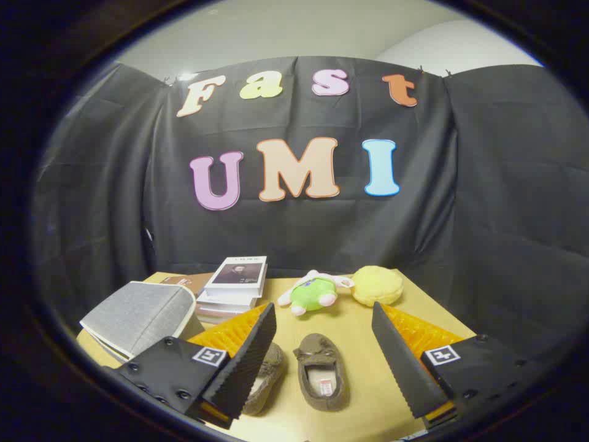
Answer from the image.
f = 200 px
depth from camera for the wooden table at (424,310)
About 44.9 cm.
In this image, is the spot at (328,244) over 39 cm away from the camera? Return a boolean.
True
which one closer to camera, the spot at (212,100) or the yellow round plush at (378,285)?
The yellow round plush at (378,285).
Using depth, how far is the yellow round plush at (378,285) from the spot at (285,178)?
About 66.6 cm.
Depth reading at the spot at (462,165)?
About 77.2 cm.
